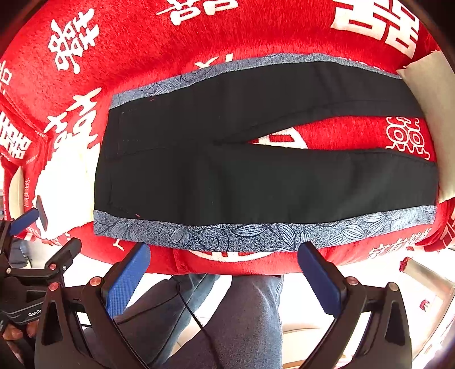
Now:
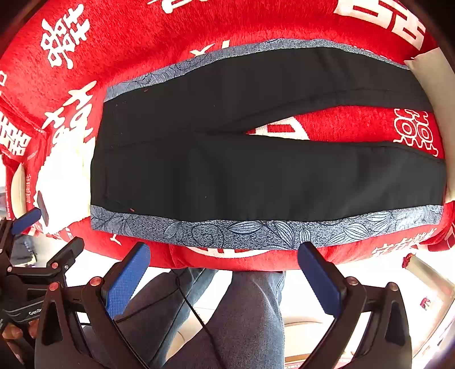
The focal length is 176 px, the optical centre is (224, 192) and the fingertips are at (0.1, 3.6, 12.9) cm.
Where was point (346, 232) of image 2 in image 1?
[343, 233]
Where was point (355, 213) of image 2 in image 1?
[351, 215]
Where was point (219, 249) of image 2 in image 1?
[223, 252]
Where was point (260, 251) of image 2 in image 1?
[263, 254]
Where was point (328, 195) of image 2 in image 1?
[325, 199]
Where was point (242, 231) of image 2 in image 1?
[247, 234]
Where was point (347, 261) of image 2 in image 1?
[345, 262]
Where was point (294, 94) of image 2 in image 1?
[294, 106]
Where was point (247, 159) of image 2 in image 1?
[251, 167]
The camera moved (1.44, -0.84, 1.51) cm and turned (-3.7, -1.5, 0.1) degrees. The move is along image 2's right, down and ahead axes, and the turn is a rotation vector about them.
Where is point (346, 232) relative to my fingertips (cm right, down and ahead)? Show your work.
Match in image 1: (343, 233)
Lens distortion: noticeable, but triangulation still works here
Corrected for the turn = (343, 233) rotated by (3.7, 1.5, -0.1) degrees = (348, 222)
Shift in y = 222 − 232 = -10 px
Pixels from centre = 222 − 192 = 30 px
Depth = (focal length × move down − pixels from centre × move ahead) / shift = (176 × (-0.84) − 30 × 1.51) / (-10) = (-147.84 − 45.3) / (-10) = -193.14 / (-10) = 19.3 cm
Right of the camera ≈ 16.7 cm
Down from the camera ≈ 5.5 cm
Offset = (right, down, depth) − fingertips = (16.7, 5.5, 19.3) − (0.1, 3.6, 12.9) = (16.6, 1.9, 6.4) cm
Between the fingers? no
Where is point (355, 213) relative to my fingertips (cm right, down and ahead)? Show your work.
Match in image 1: (351, 215)
Lens distortion: too large to triangulate
Depth ≈ 19.1 cm
Right of the camera ≈ 18.1 cm
Down from the camera ≈ 3.0 cm
Offset = (right, down, depth) − fingertips = (18.1, 3.0, 19.1) − (0.1, 3.6, 12.9) = (18.0, -0.6, 6.2) cm
Between the fingers? no
